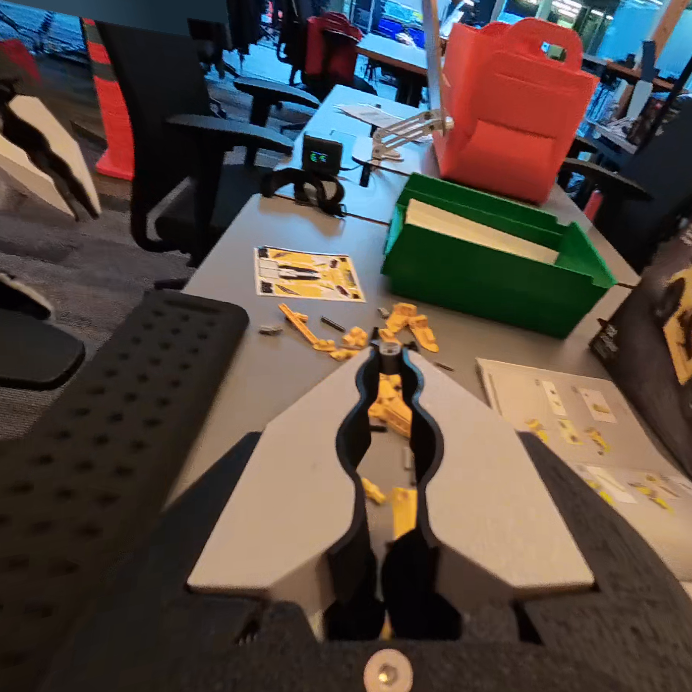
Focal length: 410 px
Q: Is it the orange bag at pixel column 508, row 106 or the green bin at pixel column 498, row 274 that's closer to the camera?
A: green bin
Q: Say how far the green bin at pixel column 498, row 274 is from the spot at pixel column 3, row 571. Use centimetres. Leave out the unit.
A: 51.7
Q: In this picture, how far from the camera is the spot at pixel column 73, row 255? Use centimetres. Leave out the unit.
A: 172.9
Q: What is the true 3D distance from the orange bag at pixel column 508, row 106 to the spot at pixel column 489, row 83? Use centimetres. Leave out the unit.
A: 6.2
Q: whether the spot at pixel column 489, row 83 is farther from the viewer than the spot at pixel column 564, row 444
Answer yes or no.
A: Yes
